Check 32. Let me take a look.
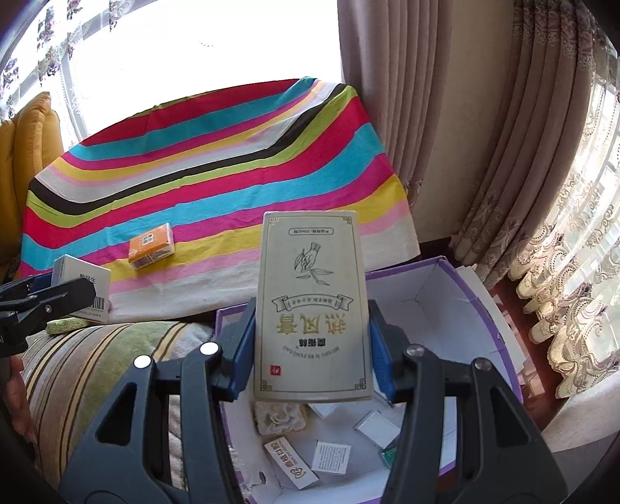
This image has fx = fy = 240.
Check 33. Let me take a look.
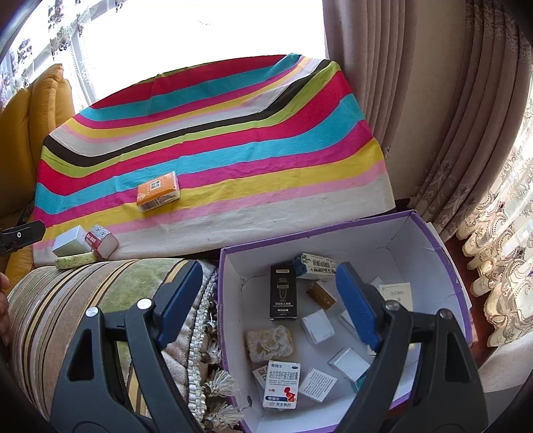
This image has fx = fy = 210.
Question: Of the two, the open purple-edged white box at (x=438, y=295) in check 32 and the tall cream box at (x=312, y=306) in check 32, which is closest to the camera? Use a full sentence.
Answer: Of the open purple-edged white box at (x=438, y=295) in check 32 and the tall cream box at (x=312, y=306) in check 32, nearest the camera position is the tall cream box.

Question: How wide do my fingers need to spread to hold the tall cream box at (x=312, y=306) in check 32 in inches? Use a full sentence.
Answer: Width-wise, the tall cream box at (x=312, y=306) in check 32 comes in at 2.0 inches.

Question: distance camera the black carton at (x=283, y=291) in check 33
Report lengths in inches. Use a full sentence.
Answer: The camera is separated from the black carton at (x=283, y=291) in check 33 by 10.9 inches.

